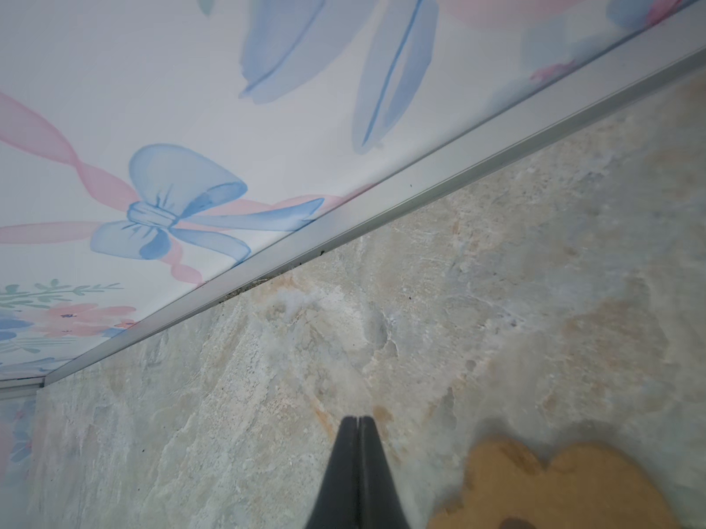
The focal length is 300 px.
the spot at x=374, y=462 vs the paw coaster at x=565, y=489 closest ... spot at x=374, y=462
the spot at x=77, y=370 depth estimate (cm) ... 49
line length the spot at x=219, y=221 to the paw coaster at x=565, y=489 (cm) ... 24
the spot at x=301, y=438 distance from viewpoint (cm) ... 20
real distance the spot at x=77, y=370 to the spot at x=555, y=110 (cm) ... 69
